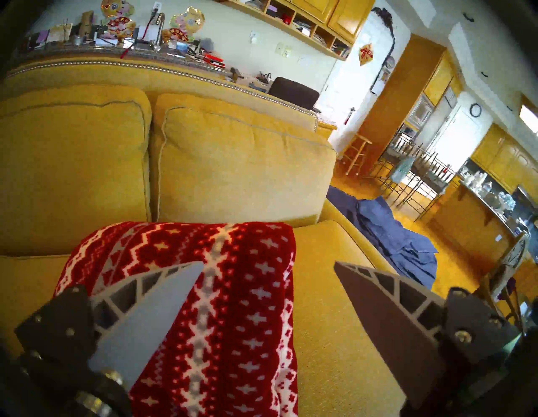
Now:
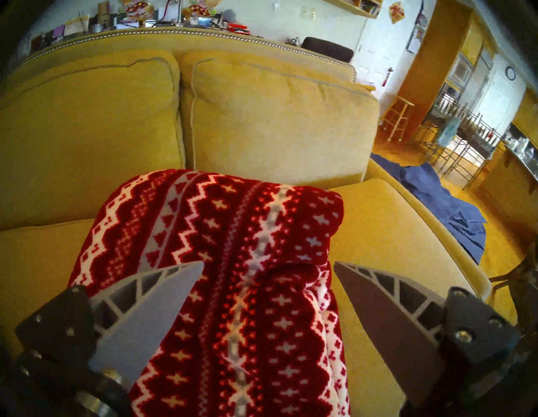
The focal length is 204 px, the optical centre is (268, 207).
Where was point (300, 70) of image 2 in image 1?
[267, 121]
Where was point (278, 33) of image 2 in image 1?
[252, 68]
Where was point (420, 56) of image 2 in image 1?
[383, 97]
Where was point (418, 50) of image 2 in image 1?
[381, 92]
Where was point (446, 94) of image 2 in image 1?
[403, 134]
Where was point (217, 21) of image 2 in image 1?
[194, 48]
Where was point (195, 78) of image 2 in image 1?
[166, 124]
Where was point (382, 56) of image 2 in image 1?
[346, 97]
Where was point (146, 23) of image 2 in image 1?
[125, 41]
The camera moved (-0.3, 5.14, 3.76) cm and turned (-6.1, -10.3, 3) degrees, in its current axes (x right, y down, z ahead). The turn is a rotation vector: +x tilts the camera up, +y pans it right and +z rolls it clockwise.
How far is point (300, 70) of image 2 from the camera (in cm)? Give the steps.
Same point in image 1: (267, 121)
Lens distortion: too large to triangulate
Depth by eye ~ 52.0 cm
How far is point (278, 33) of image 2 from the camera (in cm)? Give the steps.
Same point in image 1: (252, 68)
Lens distortion: too large to triangulate
Depth by eye ~ 171.8 cm
